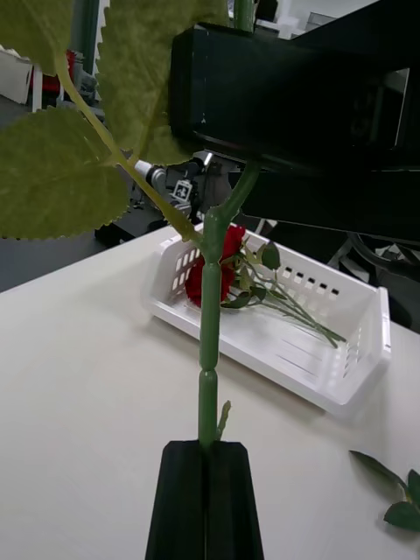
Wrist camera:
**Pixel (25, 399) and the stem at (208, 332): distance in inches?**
15 in

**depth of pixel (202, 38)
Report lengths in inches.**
3 in

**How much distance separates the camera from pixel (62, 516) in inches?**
12 in

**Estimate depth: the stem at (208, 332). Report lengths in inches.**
4 in

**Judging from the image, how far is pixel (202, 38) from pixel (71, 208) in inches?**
2 in

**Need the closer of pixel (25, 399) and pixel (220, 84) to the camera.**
Pixel (220, 84)

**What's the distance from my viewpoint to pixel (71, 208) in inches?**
4 in

